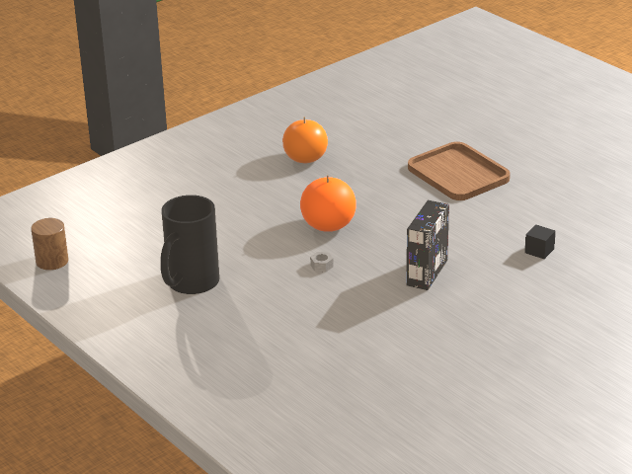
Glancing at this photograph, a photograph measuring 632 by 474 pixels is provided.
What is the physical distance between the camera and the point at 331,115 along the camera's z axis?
7.669 ft

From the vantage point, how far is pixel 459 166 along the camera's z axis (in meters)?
2.19

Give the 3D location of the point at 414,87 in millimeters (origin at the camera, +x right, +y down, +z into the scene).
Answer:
(152, -232, 2407)

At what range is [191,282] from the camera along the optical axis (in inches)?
76.36

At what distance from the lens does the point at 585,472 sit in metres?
1.65

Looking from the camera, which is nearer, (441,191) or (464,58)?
(441,191)

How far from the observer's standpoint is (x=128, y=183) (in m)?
2.18

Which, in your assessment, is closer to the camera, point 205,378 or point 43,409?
point 205,378

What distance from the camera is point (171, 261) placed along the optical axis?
6.343 ft

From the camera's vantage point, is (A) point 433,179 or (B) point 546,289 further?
(A) point 433,179

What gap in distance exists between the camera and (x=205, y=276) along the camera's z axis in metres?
1.94

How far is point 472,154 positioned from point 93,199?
541 millimetres

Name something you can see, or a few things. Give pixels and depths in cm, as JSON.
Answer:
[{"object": "tray", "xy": [458, 171], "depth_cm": 218.4}, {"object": "nut", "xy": [321, 262], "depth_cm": 197.9}]

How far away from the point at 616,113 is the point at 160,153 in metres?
0.68

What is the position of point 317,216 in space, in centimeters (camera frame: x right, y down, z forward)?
(0.2, -2.6, 202.8)

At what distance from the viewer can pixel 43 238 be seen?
1974mm

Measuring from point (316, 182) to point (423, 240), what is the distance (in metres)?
0.20

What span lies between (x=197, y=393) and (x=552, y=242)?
523mm
